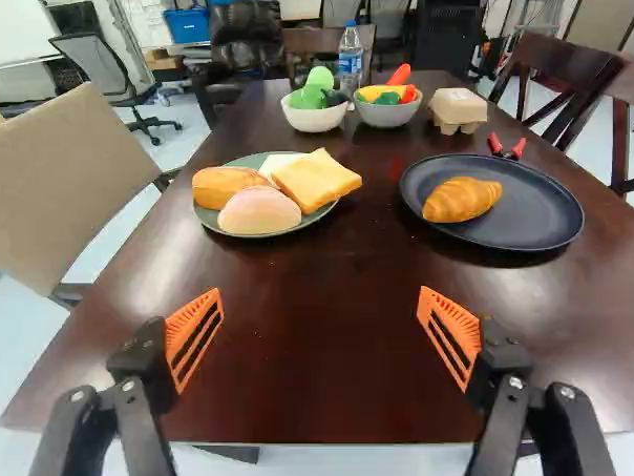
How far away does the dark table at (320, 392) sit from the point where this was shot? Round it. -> That's 22 centimetres.
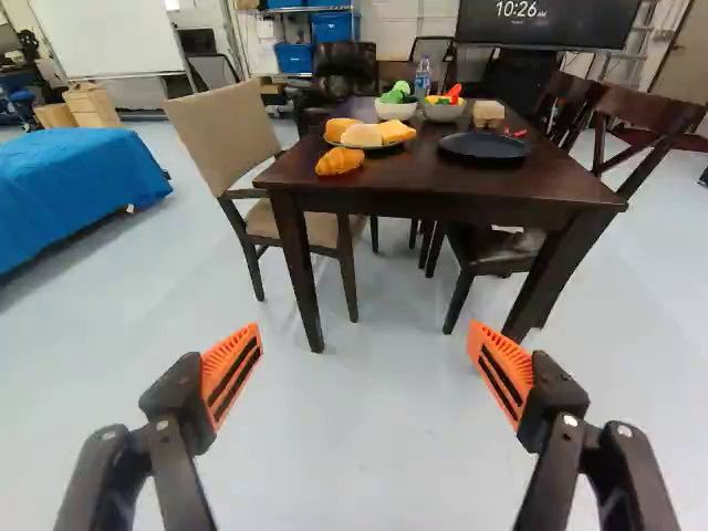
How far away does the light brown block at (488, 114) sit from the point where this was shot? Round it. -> That's 90 centimetres.
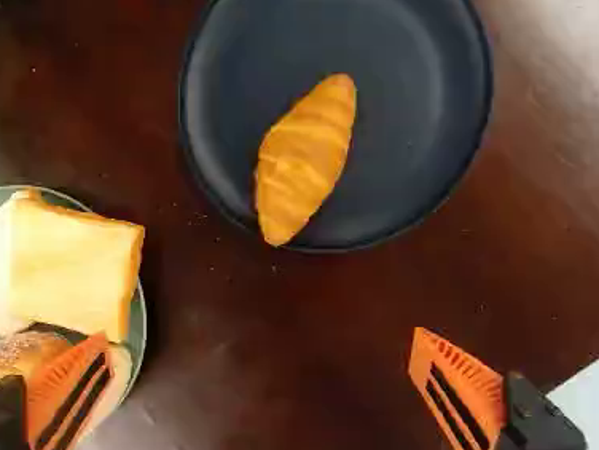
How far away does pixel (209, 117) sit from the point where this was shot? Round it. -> That's 34 centimetres.
